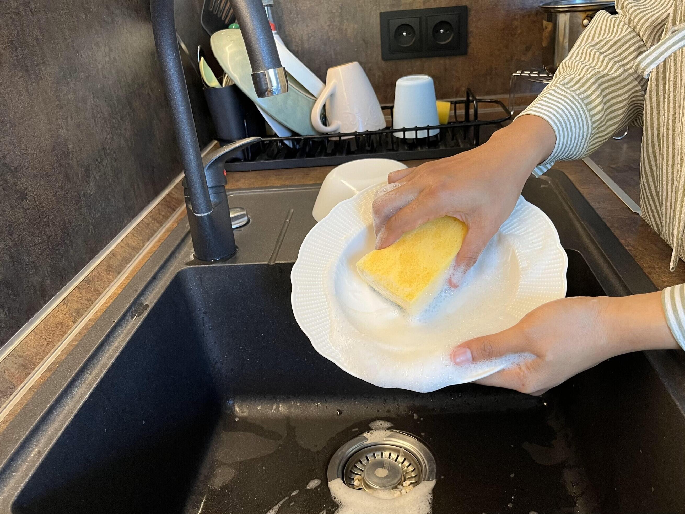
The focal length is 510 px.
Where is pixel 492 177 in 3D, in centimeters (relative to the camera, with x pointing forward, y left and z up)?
(59, -17, 9)

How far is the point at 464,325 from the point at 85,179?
0.57m

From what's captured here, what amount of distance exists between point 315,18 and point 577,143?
0.77 meters

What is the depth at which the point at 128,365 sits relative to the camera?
0.60 metres

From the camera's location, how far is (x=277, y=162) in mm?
1051

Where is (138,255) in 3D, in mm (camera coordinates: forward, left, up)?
(814, 325, 2)

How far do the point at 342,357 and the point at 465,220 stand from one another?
211 mm

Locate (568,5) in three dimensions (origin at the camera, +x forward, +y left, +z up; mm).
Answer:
(959, -428, 476)

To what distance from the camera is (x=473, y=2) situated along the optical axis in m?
1.16

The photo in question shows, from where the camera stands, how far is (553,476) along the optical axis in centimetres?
63

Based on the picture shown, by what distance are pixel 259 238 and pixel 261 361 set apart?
0.19 metres

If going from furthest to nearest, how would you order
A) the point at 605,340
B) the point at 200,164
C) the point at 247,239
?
the point at 247,239 > the point at 200,164 > the point at 605,340

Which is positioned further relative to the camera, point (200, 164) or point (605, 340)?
point (200, 164)

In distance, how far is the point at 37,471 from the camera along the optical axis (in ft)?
1.52

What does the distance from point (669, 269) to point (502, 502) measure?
344mm

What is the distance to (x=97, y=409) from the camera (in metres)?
0.55

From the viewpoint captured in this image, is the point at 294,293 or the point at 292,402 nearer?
the point at 294,293

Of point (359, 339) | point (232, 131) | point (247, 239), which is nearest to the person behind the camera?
point (359, 339)

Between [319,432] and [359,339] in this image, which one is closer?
[359,339]

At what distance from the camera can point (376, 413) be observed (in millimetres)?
766

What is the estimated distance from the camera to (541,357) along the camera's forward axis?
474 millimetres

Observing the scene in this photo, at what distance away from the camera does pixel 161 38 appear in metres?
0.59

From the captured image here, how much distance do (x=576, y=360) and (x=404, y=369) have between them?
6.3 inches
